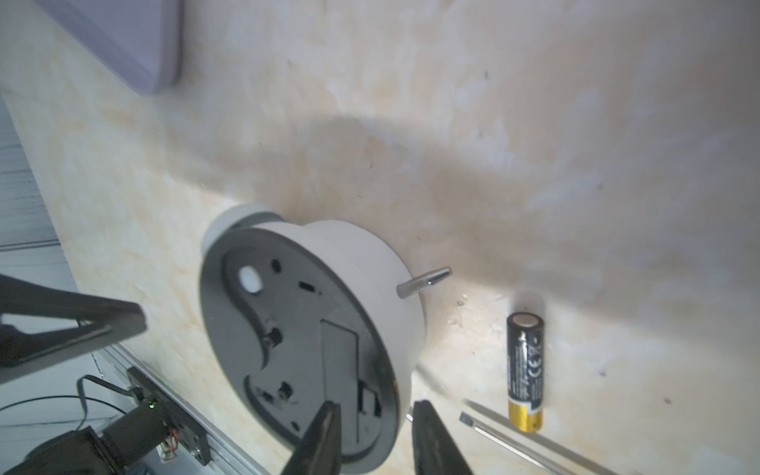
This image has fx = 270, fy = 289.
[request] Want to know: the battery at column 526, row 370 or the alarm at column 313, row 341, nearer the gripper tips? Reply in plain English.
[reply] The alarm is nearer.
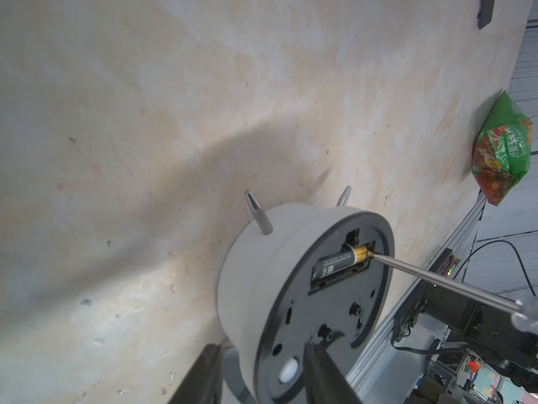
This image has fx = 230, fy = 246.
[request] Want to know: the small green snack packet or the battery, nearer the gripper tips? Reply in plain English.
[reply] The battery is nearer.
